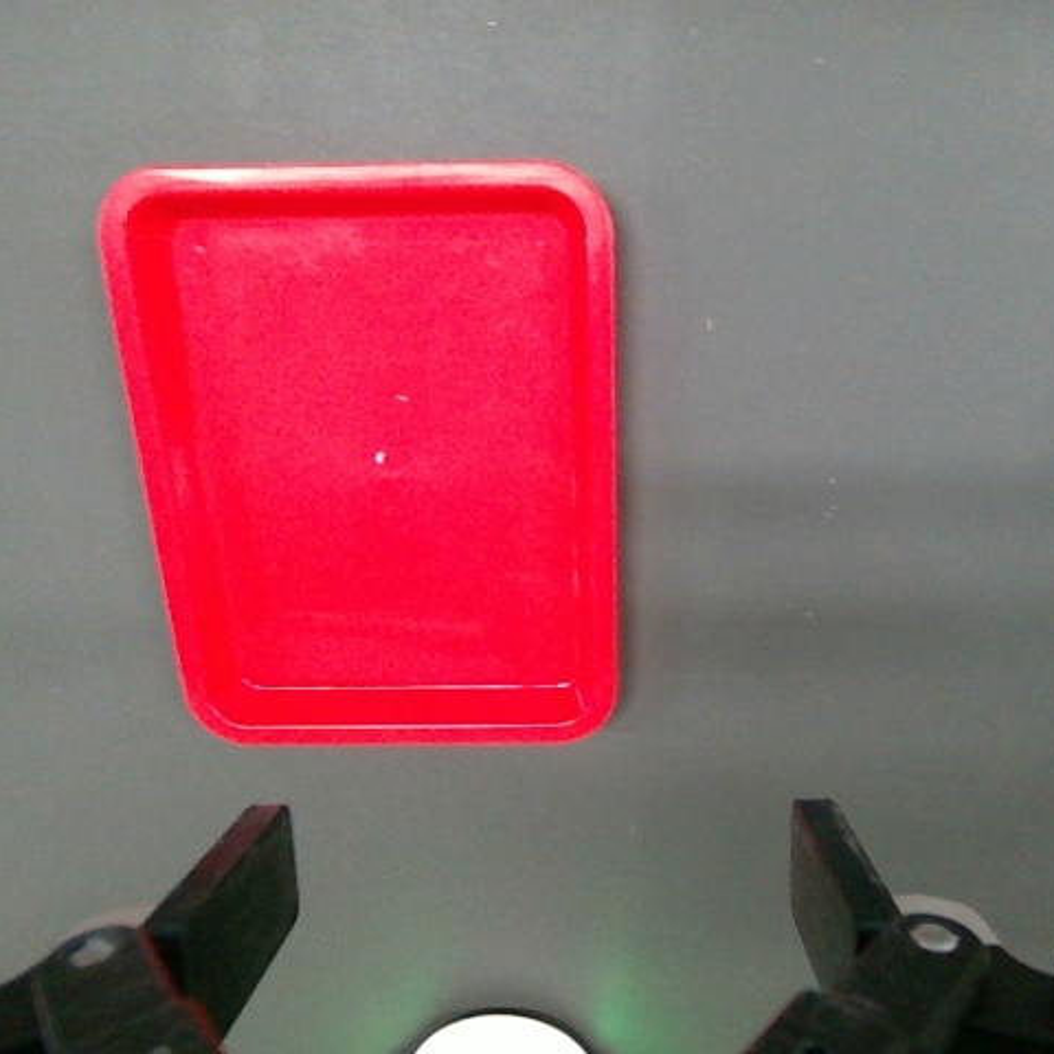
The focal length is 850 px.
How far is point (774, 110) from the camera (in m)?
0.439
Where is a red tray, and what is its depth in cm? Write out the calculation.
Pixel: (374, 440)
Opposite edges: (356, 168), (367, 743)
Size in the image = √((367 - 356)² + (743 - 168)²) = 575 px
Real size ≈ 33.0 cm
Depth = focal length × real size / size in the image = 850 × 33.0 / 575 = 48.8 cm
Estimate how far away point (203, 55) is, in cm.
43.0
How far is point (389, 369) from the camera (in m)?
0.480
